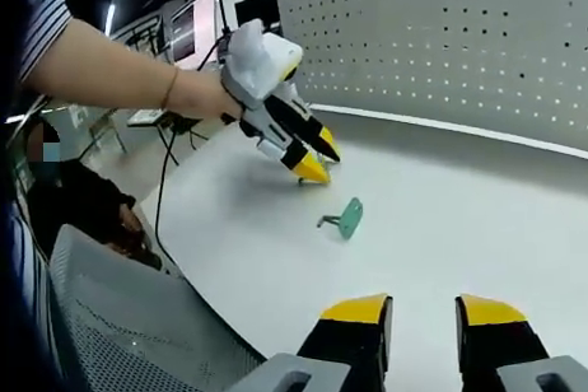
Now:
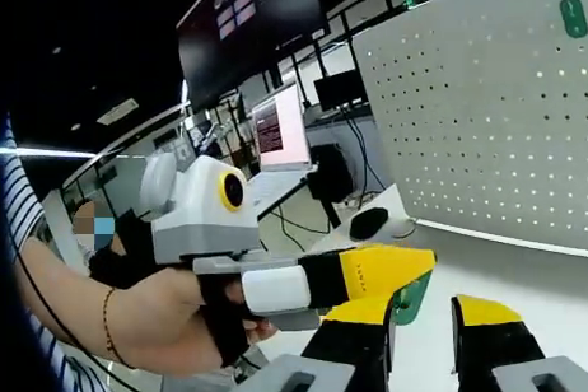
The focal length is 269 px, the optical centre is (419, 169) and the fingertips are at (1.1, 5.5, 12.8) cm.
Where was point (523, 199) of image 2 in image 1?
[419, 86]
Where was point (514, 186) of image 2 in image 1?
[411, 74]
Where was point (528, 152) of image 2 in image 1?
[425, 41]
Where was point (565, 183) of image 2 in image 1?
[460, 72]
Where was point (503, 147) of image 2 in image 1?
[401, 36]
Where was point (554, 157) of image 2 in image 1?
[448, 46]
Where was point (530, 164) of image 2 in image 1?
[426, 53]
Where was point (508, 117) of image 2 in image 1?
[405, 8]
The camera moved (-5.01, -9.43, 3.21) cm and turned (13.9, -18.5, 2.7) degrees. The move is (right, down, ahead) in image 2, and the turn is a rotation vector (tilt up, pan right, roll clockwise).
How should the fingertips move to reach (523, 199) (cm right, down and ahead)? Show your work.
In image 1: (419, 86)
Lens distortion: too large to triangulate
Depth ≈ 35.7 cm
Right of the camera ≈ 14.6 cm
Down from the camera ≈ 4.1 cm
From the fingertips = (right, down, depth) - fingertips = (14.6, 4.1, 35.7) - (1.1, 5.5, 12.8) = (13.5, -1.4, 22.9) cm
If I closed now, would that point be between the fingertips? no
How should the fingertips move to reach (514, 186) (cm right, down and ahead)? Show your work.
In image 1: (411, 74)
Lens distortion: too large to triangulate
Depth ≈ 35.7 cm
Right of the camera ≈ 13.2 cm
Down from the camera ≈ 2.3 cm
From the fingertips = (right, down, depth) - fingertips = (13.2, 2.3, 35.7) - (1.1, 5.5, 12.8) = (12.1, -3.2, 22.9) cm
If I closed now, would that point be between the fingertips? no
